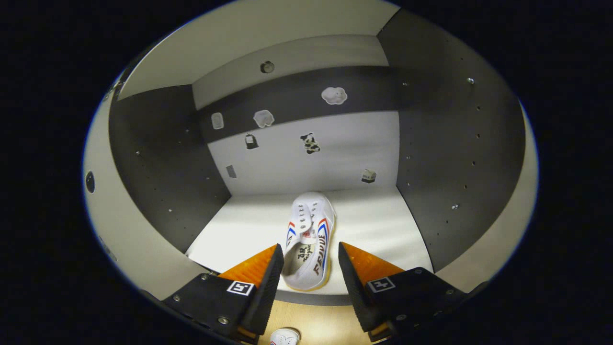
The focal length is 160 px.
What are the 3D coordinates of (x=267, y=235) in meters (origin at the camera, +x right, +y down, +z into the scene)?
(-0.083, 0.139, 0.290)

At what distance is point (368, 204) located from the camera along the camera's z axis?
1.040 ft

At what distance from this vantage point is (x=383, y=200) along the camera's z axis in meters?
0.316

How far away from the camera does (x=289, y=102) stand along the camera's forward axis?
0.278 meters

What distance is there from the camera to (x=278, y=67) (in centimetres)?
23.3

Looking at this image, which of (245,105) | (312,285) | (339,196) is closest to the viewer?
(312,285)

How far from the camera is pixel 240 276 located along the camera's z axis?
0.077m

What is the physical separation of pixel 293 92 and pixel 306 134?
0.348 ft

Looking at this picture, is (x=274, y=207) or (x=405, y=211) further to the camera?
(x=274, y=207)

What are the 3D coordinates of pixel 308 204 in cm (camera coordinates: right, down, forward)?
(0.1, 6.4, 29.8)

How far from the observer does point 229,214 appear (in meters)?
0.373

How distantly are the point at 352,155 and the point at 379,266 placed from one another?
0.277m

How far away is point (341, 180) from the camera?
368mm

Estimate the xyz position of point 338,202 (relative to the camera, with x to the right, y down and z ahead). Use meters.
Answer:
(0.072, 0.070, 0.345)

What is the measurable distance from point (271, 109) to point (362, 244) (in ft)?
1.134

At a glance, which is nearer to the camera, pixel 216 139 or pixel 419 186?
pixel 419 186

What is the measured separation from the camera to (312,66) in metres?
0.226

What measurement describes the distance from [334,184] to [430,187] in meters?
0.235

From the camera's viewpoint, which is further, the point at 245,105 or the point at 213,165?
the point at 213,165

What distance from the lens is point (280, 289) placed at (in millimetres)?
174

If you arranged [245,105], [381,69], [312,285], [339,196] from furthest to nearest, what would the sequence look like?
[339,196], [245,105], [381,69], [312,285]

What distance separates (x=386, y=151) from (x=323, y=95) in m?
0.193

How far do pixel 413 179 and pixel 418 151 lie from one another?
6.9cm
